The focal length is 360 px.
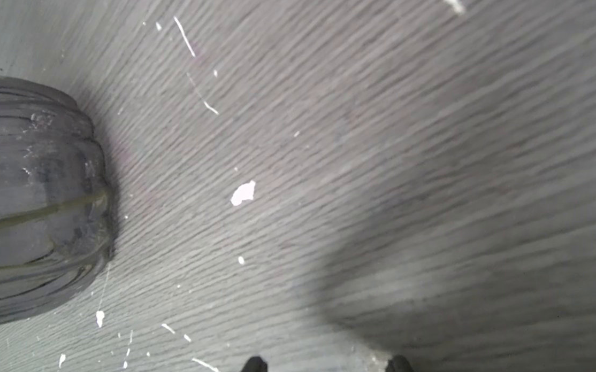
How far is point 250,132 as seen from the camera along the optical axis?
11.6cm

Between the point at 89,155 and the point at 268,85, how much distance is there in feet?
0.35

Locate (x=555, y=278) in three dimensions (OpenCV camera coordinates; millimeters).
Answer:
(52, 18, 69)

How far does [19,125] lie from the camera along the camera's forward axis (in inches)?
6.24

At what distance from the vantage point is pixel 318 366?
0.11 metres

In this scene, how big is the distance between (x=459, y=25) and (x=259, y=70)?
0.06 m

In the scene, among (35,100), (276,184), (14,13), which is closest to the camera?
(276,184)

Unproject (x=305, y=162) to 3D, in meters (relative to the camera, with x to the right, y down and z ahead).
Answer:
(0.002, -0.007, 0.104)

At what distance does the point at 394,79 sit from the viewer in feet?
0.27

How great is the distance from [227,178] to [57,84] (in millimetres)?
131

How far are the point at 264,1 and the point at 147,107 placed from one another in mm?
70

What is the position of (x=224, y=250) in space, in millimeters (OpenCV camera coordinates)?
(-26, 21, 133)

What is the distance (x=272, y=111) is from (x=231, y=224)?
0.04m

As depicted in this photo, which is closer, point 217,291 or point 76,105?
point 217,291

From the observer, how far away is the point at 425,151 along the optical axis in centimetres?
8.2

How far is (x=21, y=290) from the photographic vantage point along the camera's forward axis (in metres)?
0.16

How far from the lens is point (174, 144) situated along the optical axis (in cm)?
14.3

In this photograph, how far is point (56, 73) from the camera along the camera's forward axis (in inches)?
7.69

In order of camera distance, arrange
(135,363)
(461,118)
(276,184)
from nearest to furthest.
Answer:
(461,118), (276,184), (135,363)

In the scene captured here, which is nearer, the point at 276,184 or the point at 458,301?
the point at 458,301

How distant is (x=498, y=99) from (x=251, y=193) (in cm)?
7.8

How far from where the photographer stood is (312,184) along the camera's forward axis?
0.10m

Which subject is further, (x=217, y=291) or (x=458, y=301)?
(x=217, y=291)
